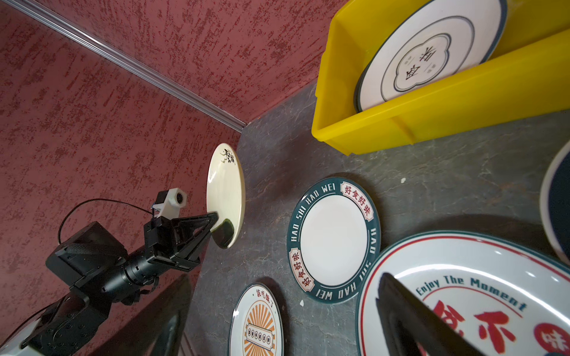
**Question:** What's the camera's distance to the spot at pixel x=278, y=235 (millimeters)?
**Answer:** Approximately 443 millimeters.

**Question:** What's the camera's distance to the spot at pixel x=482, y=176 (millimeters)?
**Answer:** Approximately 211 millimeters.

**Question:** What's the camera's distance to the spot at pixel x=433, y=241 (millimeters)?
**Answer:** Approximately 206 millimeters.

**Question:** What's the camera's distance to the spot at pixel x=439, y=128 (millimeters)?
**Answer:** Approximately 236 millimeters.

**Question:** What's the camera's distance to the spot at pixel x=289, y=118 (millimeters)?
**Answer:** Approximately 581 millimeters.

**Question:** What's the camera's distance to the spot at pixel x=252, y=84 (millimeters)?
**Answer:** Approximately 662 millimeters.

